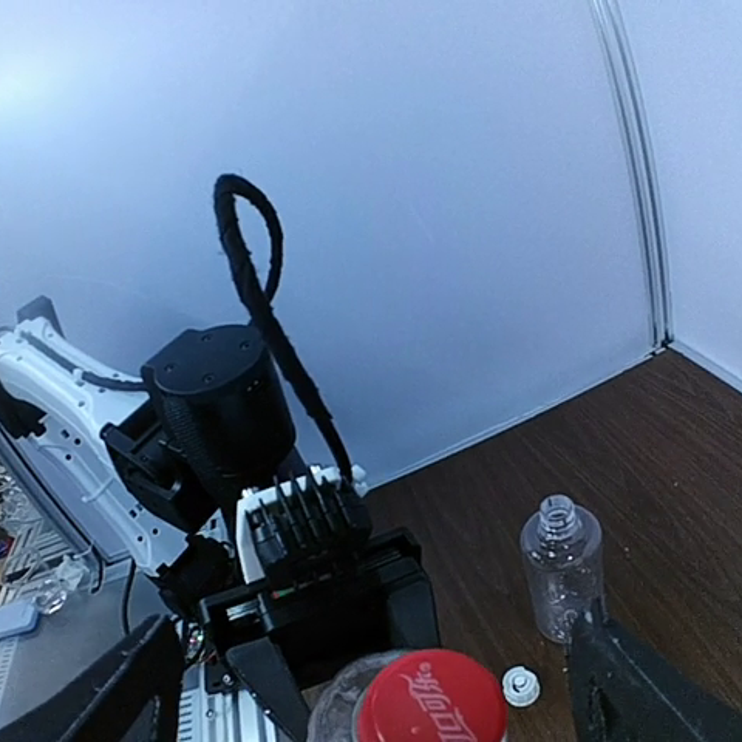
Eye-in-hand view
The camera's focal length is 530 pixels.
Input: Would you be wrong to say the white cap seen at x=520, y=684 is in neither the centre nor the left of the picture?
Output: No.
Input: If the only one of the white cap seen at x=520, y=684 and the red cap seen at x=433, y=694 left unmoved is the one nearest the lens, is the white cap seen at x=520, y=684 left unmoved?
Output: No.
